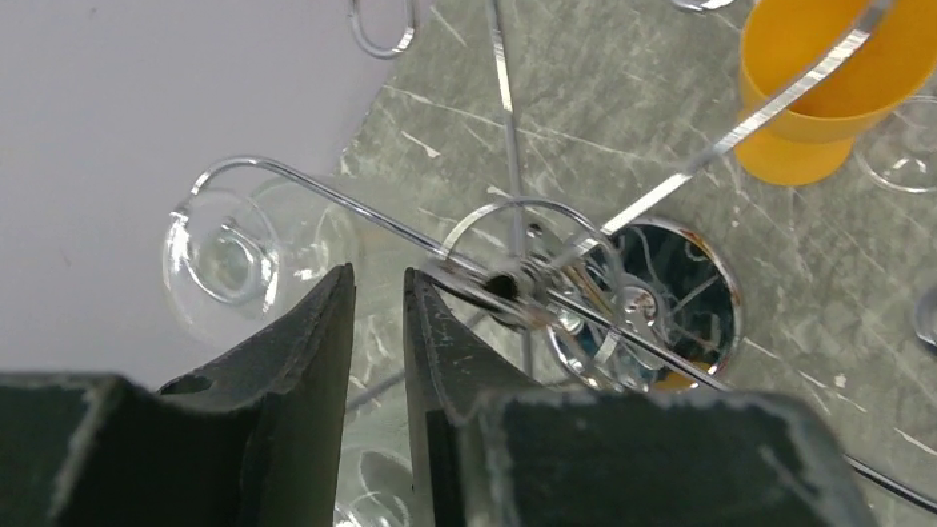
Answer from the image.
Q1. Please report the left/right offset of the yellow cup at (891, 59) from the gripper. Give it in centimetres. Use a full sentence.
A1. I need to move sideways to line up with the yellow cup at (891, 59), and the move is 26.3 cm to the right.

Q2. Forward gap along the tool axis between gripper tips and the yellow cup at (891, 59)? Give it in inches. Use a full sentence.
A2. The fingertips would draw level with the yellow cup at (891, 59) after a forward move of 6.8 in.

